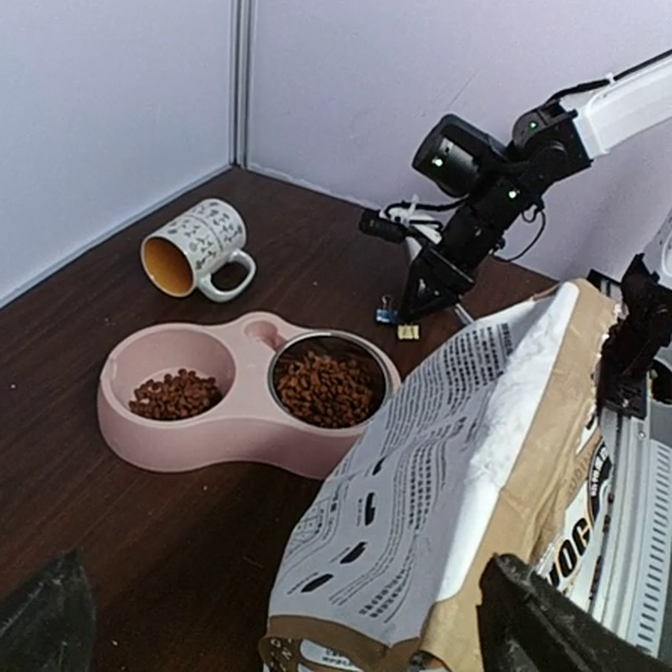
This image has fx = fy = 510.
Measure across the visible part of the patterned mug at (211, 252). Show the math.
True size: about 13.5 cm
Edges: (158, 288), (245, 231)
Apparent size = sqrt((245 - 158)^2 + (288 - 231)^2) = 104 px
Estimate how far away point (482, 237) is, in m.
0.50
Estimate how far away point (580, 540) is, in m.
0.26
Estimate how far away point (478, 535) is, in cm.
13.6
